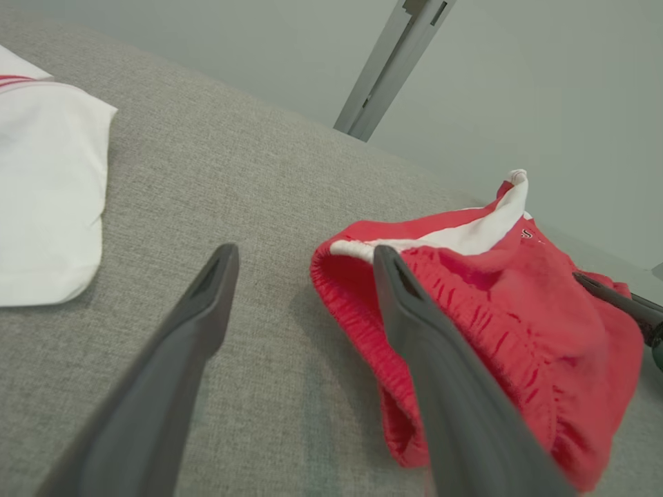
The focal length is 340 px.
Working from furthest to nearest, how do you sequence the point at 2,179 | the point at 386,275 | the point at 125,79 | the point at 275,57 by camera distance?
the point at 275,57, the point at 125,79, the point at 2,179, the point at 386,275

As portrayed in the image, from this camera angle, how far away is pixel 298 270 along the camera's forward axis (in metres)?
0.175

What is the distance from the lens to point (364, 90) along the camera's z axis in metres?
0.595

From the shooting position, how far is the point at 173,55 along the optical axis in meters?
0.519

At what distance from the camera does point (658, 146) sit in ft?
2.357

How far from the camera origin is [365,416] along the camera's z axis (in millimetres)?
143

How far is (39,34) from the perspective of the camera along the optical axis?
0.220m

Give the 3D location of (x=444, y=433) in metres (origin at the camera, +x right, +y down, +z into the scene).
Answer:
(0.021, 0.035, 0.066)

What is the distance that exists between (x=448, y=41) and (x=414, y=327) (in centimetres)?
61.2

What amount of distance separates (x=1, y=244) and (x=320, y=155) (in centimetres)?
21.4

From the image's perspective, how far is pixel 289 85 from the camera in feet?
1.885

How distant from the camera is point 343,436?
13.3 cm

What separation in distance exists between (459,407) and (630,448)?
0.749 ft

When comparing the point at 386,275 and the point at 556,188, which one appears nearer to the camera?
the point at 386,275

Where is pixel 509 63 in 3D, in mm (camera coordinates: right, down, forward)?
(299, -312, 581)

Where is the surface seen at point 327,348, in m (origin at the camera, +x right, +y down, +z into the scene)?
(-0.002, 0.045, 0.154)

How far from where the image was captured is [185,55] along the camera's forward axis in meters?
0.522

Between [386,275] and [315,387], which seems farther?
[315,387]

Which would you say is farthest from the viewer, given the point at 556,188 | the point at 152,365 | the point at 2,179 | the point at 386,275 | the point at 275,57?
the point at 556,188

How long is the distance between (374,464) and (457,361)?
3.40 inches

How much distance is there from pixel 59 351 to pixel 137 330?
0.082 ft

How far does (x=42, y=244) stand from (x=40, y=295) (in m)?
0.024

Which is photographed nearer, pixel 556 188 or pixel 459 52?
pixel 459 52
